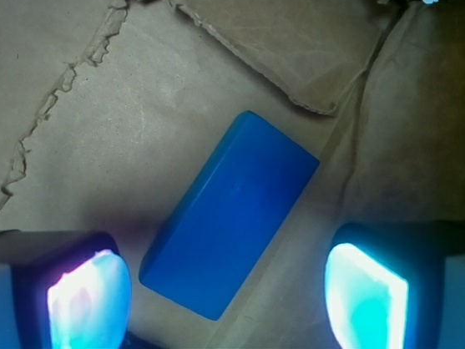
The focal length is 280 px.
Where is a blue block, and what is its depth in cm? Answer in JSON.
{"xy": [225, 221], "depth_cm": 8.6}
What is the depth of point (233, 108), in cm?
9.9
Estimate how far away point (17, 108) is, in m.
0.090
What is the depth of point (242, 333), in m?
0.104
